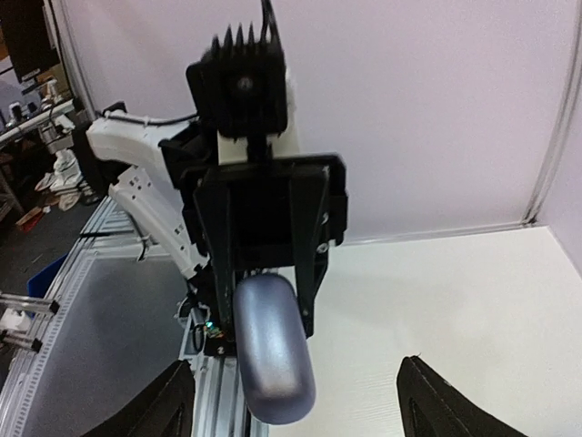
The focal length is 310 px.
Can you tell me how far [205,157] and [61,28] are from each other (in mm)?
484

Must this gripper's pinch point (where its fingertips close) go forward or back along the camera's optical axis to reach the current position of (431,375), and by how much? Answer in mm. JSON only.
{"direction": "back", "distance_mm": 17}

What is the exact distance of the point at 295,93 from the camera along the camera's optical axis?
0.517 metres

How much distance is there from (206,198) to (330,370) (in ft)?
1.350

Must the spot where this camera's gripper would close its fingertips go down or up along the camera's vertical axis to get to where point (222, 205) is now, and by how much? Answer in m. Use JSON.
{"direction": "up", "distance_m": 0.059}

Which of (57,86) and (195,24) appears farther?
(57,86)

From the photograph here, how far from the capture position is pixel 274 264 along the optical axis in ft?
0.650

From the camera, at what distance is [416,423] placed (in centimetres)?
7.7

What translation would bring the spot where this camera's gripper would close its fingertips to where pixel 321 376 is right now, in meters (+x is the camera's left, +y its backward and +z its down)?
(-0.046, -0.360, 0.202)

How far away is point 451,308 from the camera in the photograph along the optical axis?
51.4 cm

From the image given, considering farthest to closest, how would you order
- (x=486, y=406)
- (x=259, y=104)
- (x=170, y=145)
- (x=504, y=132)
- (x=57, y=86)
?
(x=57, y=86), (x=504, y=132), (x=486, y=406), (x=170, y=145), (x=259, y=104)

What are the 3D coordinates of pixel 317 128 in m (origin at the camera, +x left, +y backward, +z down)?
(-0.048, -0.564, -0.166)

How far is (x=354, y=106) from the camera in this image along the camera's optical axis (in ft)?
1.754

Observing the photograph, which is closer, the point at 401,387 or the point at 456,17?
the point at 401,387

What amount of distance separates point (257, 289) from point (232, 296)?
0.053 feet

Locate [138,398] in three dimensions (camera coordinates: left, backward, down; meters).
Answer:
(0.041, -0.066, 0.048)

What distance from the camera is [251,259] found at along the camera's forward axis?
0.643ft

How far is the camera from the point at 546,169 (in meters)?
0.591

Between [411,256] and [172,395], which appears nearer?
[172,395]

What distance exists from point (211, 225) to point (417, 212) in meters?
0.642

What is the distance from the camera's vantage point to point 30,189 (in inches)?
111.58

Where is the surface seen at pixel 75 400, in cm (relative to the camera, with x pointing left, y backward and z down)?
(41.6, -42.0, 34.9)

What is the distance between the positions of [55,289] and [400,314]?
0.836 m

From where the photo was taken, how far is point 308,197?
155 mm

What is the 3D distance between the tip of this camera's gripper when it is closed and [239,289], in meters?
0.041

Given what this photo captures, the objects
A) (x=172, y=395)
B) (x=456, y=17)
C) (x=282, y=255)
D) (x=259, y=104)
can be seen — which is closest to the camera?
(x=172, y=395)

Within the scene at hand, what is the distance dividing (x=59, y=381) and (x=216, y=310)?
0.392 meters
